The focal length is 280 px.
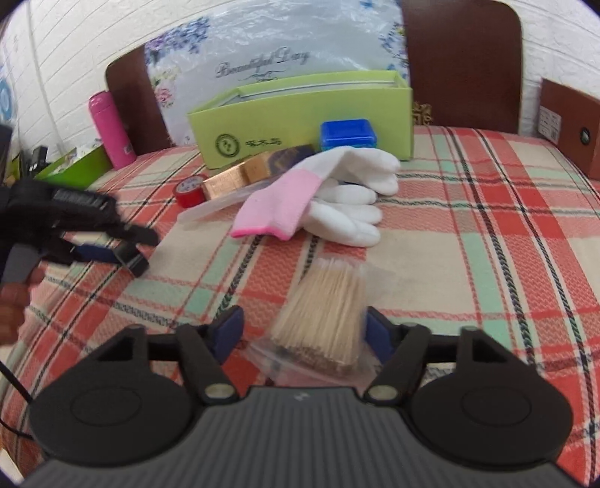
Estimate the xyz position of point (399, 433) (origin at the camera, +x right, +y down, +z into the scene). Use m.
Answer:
(0.019, 0.037, 0.043)

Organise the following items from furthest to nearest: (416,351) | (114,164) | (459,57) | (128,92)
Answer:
(114,164) → (128,92) → (459,57) → (416,351)

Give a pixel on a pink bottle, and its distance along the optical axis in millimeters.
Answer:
(110,130), 477 millimeters

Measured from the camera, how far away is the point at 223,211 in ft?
0.92

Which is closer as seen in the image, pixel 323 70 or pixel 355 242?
pixel 355 242

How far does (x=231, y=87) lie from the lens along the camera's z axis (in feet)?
1.41

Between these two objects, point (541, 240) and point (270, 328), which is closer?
point (270, 328)

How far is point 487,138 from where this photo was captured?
31.7 centimetres

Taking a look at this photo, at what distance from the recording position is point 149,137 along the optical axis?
0.54 metres

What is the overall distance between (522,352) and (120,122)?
0.74 meters

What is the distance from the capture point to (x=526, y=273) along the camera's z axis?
0.16m

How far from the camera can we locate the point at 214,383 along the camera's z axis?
5.9cm

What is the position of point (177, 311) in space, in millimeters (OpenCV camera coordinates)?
(-91, 49, 187)

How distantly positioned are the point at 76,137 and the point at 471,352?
986 mm

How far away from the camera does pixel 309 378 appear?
0.409 ft

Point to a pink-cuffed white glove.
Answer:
(319, 197)

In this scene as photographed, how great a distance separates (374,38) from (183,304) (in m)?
0.43

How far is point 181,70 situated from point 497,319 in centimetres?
58.4

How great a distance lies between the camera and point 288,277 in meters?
0.20
